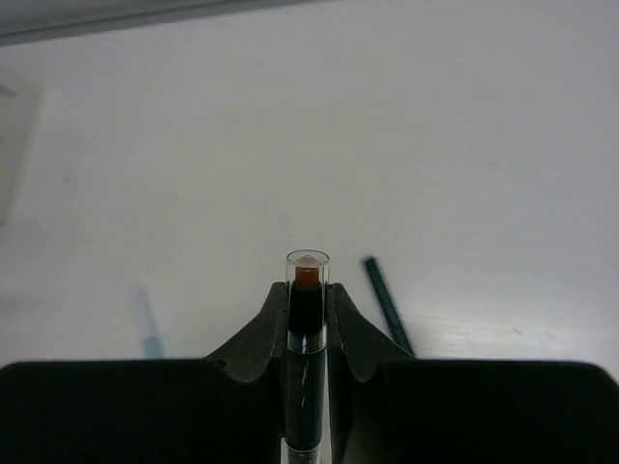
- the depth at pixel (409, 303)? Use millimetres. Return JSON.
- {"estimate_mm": 327}
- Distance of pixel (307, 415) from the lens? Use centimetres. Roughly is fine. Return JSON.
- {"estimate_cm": 14}
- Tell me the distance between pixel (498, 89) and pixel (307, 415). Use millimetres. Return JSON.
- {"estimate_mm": 354}
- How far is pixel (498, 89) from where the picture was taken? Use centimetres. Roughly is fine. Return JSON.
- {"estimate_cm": 36}
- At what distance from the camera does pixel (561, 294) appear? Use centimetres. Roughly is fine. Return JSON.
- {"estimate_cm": 30}
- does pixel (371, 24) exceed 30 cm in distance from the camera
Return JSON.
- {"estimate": true}
